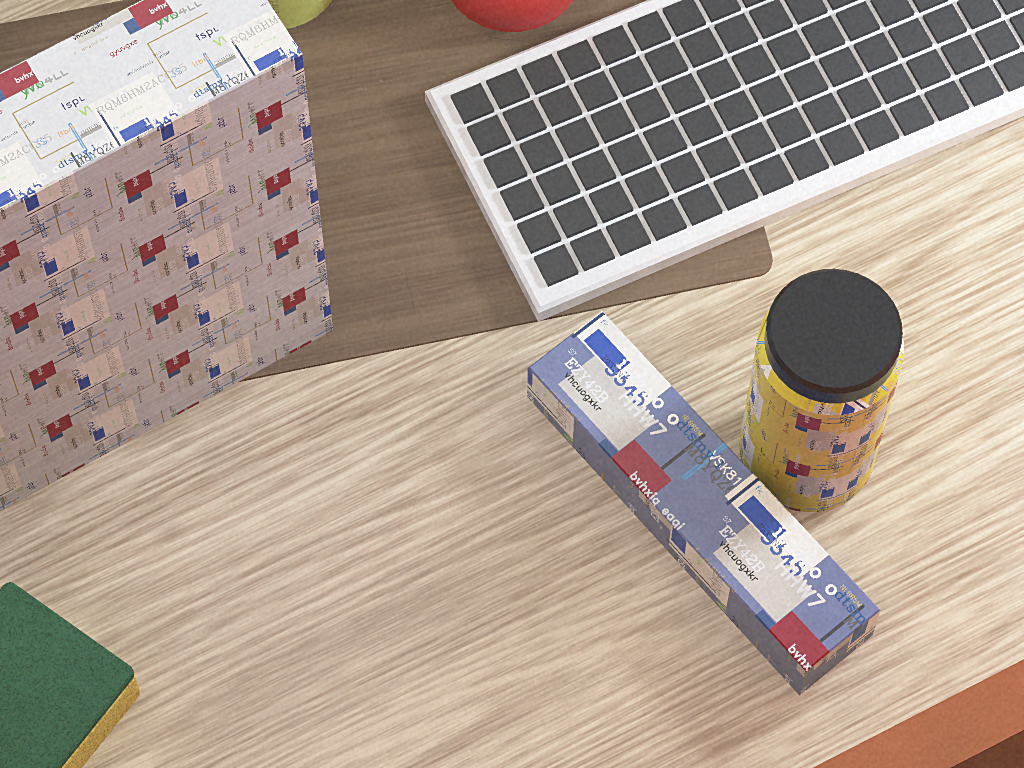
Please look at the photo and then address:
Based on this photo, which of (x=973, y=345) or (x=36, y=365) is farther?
(x=973, y=345)

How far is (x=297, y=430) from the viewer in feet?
5.197

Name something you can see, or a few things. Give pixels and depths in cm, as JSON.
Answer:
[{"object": "jar", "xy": [821, 388], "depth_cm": 143.8}]

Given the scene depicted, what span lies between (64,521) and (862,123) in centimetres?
42.6

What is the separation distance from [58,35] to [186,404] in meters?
0.212

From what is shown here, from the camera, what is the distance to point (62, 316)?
1429 mm

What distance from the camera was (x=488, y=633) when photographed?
5.070ft

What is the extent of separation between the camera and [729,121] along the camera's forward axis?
1.627 meters

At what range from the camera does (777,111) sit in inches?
64.27

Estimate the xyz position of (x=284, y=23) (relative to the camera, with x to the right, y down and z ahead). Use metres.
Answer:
(-0.112, -0.177, 1.654)

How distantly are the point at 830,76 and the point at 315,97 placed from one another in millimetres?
251

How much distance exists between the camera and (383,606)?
1.550 metres

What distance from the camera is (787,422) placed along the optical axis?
1476 mm

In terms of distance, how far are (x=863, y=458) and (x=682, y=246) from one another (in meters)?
0.151

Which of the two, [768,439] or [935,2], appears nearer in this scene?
[768,439]

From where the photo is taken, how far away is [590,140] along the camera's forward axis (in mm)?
1623

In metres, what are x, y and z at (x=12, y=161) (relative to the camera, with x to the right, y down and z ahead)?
(-0.197, -0.088, 1.328)

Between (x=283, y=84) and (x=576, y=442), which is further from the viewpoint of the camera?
(x=576, y=442)
